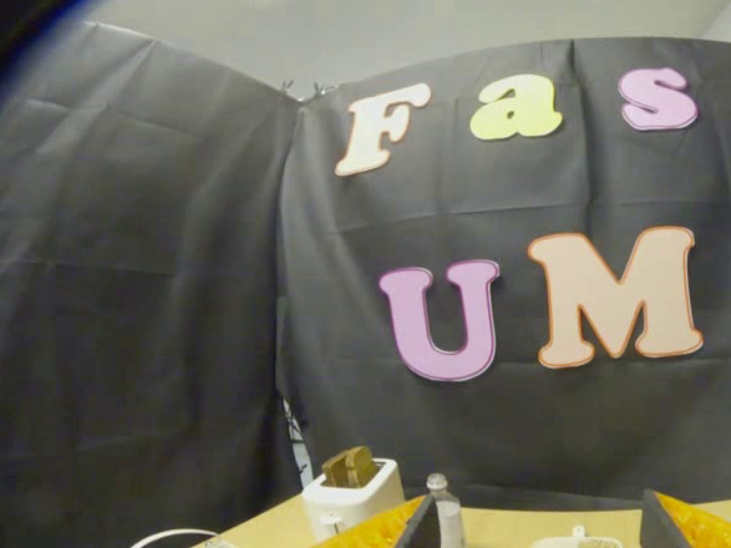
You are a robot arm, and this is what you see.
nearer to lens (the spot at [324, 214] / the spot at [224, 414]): the spot at [224, 414]
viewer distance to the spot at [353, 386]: 1047 mm
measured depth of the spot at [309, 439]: 1108 mm
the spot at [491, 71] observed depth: 1027 mm
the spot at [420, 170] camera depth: 1064 mm
